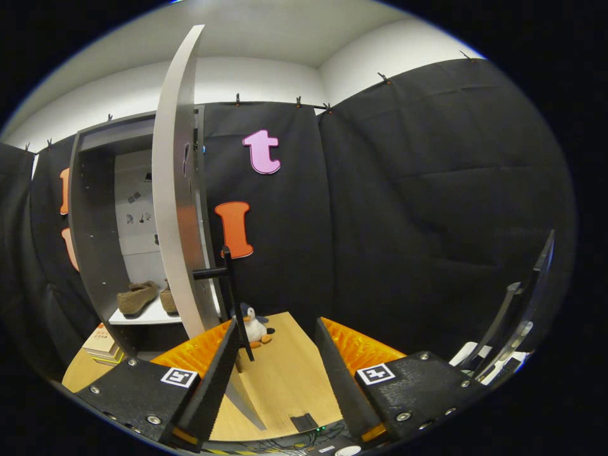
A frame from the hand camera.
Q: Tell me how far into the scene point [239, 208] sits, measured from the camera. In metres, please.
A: 1.071 metres or so.
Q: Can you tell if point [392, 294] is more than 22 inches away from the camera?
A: Yes.
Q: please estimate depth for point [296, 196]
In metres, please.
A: I'd say 1.190 metres.
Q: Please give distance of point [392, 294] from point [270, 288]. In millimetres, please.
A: That's roughly 699 millimetres.
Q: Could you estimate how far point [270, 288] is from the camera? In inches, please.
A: It's roughly 46.0 inches from the lens.
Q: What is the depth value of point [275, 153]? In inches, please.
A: 44.3 inches.
